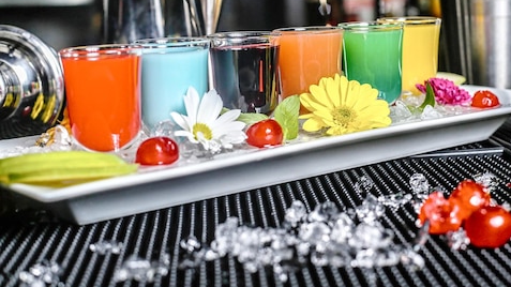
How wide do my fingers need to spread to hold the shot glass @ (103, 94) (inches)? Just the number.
1.8

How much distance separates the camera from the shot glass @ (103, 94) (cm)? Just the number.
71.1

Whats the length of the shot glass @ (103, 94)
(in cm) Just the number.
6.6

